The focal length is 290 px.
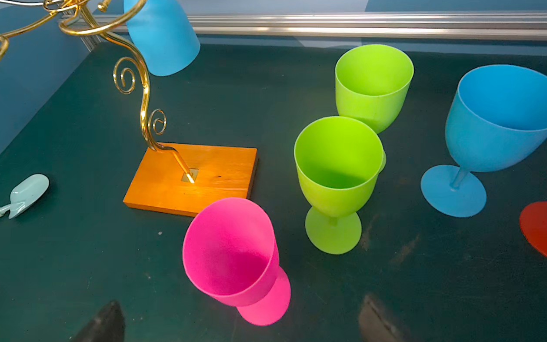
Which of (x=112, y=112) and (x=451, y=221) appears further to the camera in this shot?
(x=112, y=112)

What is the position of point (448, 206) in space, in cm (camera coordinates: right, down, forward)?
(22.7, 4.1, 42.8)

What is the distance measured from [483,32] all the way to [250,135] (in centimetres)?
40.2

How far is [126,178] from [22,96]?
438mm

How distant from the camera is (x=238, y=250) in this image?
0.341m

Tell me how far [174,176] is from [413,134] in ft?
1.299

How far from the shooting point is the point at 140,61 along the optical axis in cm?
32.1

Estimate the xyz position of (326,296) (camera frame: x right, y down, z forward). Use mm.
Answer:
(62, 144, 389)

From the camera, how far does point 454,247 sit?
0.403m

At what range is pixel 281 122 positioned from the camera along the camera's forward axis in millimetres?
545

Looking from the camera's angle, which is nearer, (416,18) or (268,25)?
(416,18)

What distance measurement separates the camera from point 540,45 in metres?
0.534

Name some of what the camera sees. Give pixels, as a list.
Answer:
- blue wine glass [160,29]
- pink glass [229,255]

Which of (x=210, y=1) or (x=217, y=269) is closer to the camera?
(x=217, y=269)

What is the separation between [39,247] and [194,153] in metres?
0.308

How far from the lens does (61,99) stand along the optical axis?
69.6 cm

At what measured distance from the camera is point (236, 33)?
61.9 centimetres

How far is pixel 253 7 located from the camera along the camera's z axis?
0.610m
